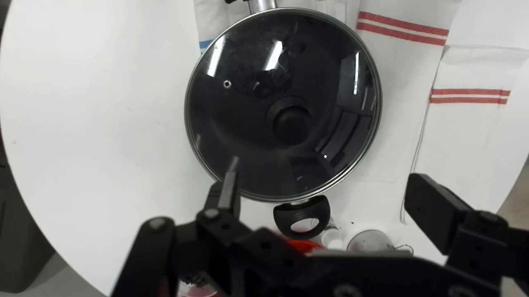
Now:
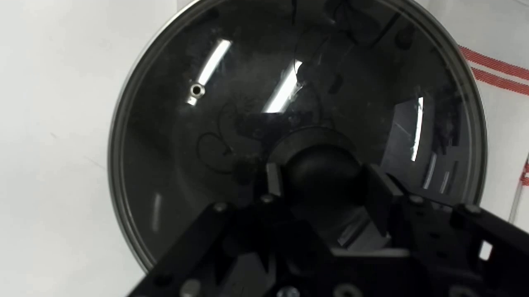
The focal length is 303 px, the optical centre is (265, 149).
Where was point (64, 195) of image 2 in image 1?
[142, 144]
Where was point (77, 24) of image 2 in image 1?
[132, 34]
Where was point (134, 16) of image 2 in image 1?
[168, 23]
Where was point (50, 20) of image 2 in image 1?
[114, 33]
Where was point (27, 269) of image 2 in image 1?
[128, 191]
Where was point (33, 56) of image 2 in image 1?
[108, 59]
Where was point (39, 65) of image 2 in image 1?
[112, 64]
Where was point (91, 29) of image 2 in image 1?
[142, 36]
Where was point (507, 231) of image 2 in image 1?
on the gripper
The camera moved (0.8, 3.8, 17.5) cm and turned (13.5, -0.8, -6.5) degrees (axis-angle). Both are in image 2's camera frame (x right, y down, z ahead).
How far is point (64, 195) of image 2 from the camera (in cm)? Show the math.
Match in image 1: (142, 144)
Lens distortion: small
Without the rotation = (142, 144) rotated by (-13.5, 0.8, 6.5) degrees = (142, 202)
Shift in x = 142 - 64 = 78 px
Pixels from centre = 142 - 265 = -123 px
Depth = (focal length × move right - pixels from centre × move ahead) / shift = (303 × 0.8 - (-123) × 17.5) / 78 = (242.4 - (-2152.5)) / 78 = 2394.9 / 78 = 30.7 cm
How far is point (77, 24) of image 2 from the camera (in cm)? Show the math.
Match in image 1: (132, 34)
Lens distortion: small
Without the rotation = (132, 34) rotated by (-13.5, 0.8, 6.5) degrees = (154, 98)
Shift in x = 154 - 77 = 77 px
Pixels from centre = 154 - 265 = -111 px
Depth = (focal length × move right - pixels from centre × move ahead) / shift = (303 × 0.8 - (-111) × 17.5) / 77 = (242.4 - (-1942.5)) / 77 = 2184.9 / 77 = 28.4 cm
